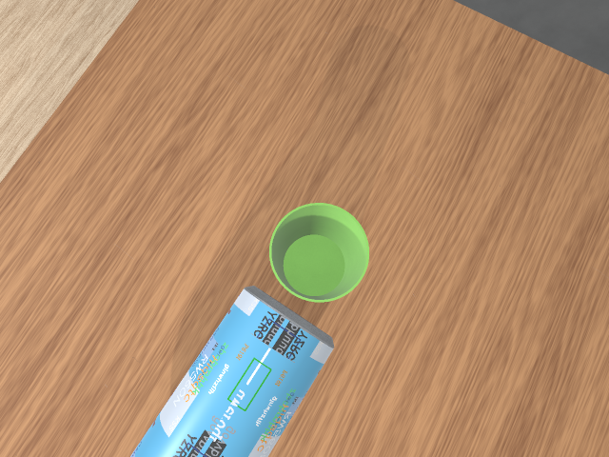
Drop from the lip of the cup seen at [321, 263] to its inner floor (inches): 2.6
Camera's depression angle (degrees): 78
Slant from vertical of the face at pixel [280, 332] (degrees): 88
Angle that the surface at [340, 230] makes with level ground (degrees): 86
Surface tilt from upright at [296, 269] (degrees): 90
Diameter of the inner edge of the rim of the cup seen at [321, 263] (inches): 2.1
